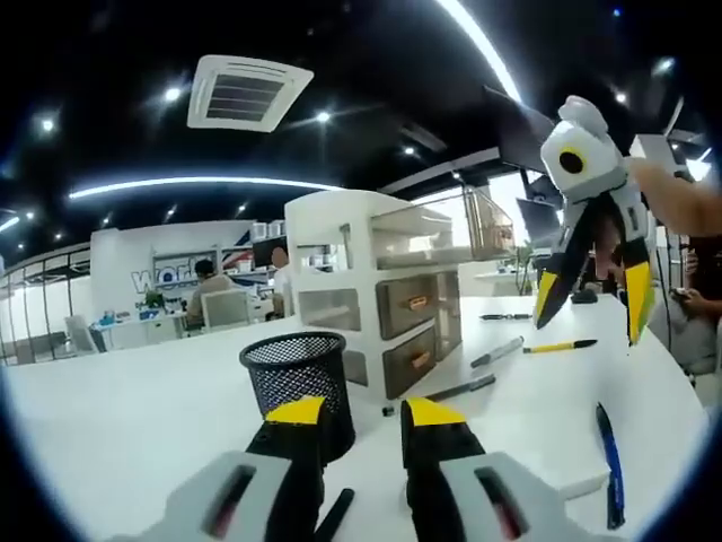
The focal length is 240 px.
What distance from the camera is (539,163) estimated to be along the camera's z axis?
2.391 ft

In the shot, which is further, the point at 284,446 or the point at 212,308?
the point at 212,308

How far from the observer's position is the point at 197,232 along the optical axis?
397.9 centimetres

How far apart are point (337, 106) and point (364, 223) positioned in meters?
2.758

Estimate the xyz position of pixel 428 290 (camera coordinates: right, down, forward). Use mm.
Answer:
(81, 5, 303)

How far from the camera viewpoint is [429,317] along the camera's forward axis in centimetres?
30.3

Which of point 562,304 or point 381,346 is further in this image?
point 381,346

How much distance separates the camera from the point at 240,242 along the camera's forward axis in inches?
181.95

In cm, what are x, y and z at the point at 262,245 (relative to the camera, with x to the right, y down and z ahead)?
(-135.1, -53.4, 287.7)

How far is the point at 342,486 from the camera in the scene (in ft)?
0.422

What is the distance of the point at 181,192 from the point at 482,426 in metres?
4.646

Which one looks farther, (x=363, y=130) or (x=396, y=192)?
(x=396, y=192)

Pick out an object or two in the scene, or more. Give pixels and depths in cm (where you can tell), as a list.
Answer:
- blue pen (614, 464)
- yellow-barrelled pen (561, 346): 27.2 cm
- bench (124, 412)
- black mesh pen cup (298, 378)
- grey marker (498, 352): 31.3 cm

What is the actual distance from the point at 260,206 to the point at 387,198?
200.47 inches

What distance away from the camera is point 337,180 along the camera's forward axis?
13.725 ft

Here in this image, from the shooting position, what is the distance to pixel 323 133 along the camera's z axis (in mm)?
2632

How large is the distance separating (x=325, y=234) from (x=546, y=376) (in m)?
0.331

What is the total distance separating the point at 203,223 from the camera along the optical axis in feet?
13.311
